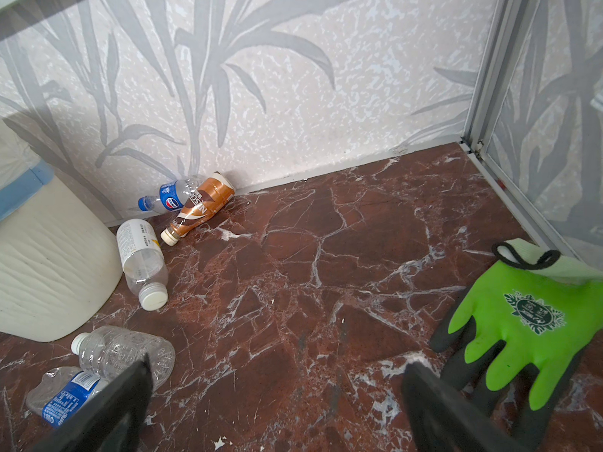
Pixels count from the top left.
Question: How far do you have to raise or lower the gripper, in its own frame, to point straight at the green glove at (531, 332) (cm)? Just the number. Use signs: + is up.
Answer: -11.1

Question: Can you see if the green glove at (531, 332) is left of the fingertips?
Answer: no

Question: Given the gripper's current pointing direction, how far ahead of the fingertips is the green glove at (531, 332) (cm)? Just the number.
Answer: 11.5

